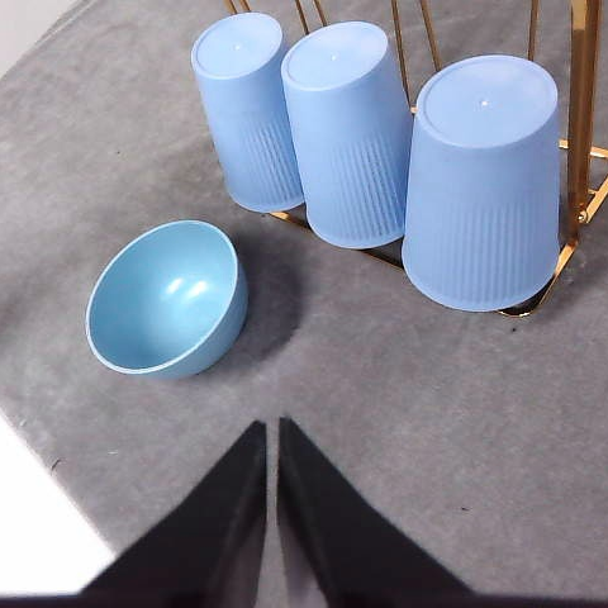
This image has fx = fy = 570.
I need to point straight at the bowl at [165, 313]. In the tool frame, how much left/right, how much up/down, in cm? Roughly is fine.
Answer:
Left: 8 cm, then down: 9 cm
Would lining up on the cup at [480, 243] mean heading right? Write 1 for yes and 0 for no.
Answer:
1
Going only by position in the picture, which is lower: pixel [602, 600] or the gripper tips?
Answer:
Pixel [602, 600]
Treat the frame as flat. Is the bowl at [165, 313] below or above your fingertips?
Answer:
Above
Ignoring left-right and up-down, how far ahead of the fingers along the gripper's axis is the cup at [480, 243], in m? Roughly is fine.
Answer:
~0.16 m
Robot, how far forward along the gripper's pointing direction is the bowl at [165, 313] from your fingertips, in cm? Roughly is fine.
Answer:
~30 cm
